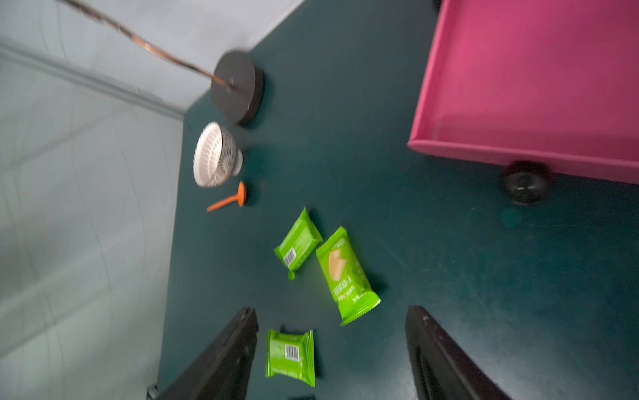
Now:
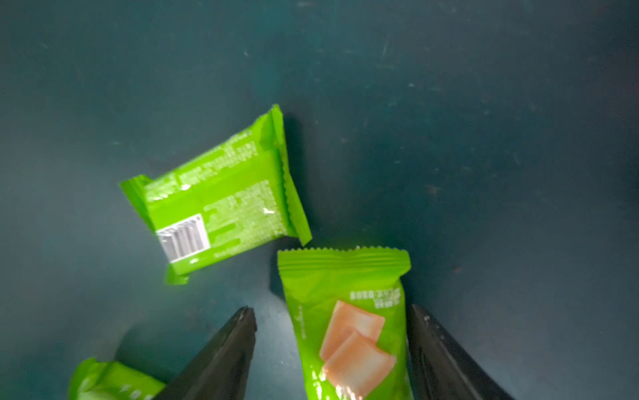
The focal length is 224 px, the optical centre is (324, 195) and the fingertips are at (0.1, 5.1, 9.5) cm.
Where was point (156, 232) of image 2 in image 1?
[283, 259]
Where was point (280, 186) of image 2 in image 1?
[307, 225]
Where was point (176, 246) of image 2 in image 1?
[289, 261]
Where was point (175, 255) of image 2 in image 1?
[289, 264]
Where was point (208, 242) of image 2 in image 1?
[296, 255]
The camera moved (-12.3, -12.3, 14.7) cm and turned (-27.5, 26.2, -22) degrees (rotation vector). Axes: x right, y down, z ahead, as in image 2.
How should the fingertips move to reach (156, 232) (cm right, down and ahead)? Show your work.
Same point in image 1: (283, 259)
Lens distortion: small, but non-square pixels can throw off triangulation
Estimated depth ≈ 9.4 cm
Right of the camera ≈ -7.1 cm
Down from the camera ≈ 1.4 cm
From the fingertips = (right, down, depth) - fingertips = (-7.1, 1.4, 9.4) - (0.1, 5.1, 9.5) = (-7.2, -3.7, -0.1) cm
Between the fingers? no
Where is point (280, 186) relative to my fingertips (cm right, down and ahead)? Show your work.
Same point in image 1: (307, 225)
Lens distortion: small
Corrected for the turn = (307, 225) rotated by (27.5, -26.2, 22) degrees = (198, 76)
Parallax in y = 76 - 186 = -110 px
Pixels from centre = 76 - 195 = -119 px
Depth = (focal length × move down - pixels from centre × move ahead) / parallax = (224 × (-12.3) - (-119) × 14.7) / (-110) = (-2755.2 - (-1749.3)) / (-110) = -1005.9 / (-110) = 9.1 cm
Right of the camera = (x - centre x) × depth / focal length = (280 - 324) × 9.1 / 224 = -1.8 cm
Down from the camera = (y - centre y) × depth / focal length = (186 - 195) × 9.1 / 224 = -0.4 cm
From the fingertips = (right, down, depth) - fingertips = (-1.8, -0.4, 9.1) - (0.1, 5.1, 9.5) = (-1.9, -5.5, -0.4) cm
Between the fingers? no
